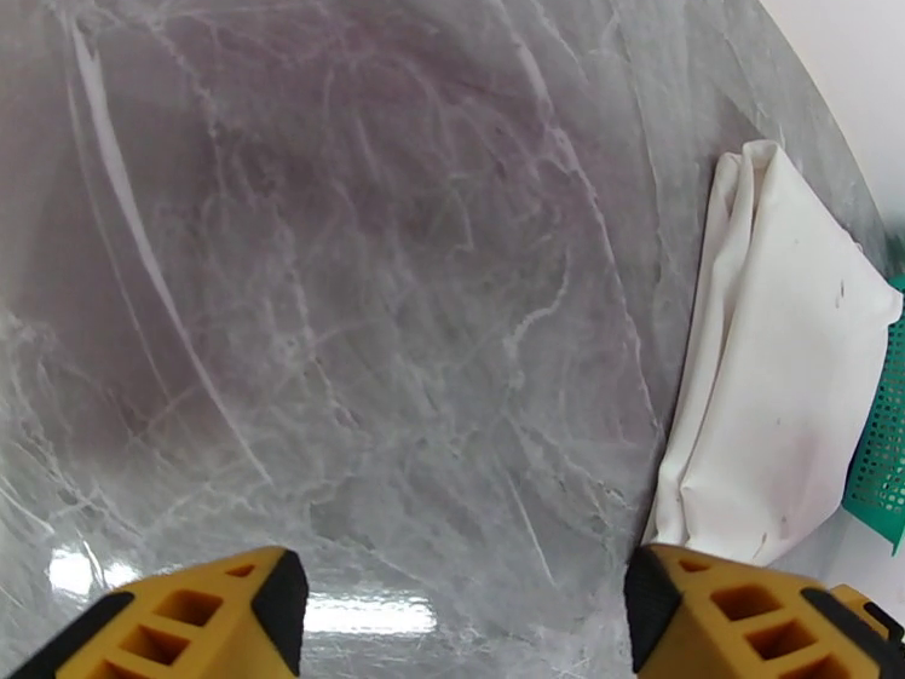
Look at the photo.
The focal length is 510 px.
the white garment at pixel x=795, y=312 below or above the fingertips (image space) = Above.
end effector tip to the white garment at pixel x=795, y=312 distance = 20 centimetres.
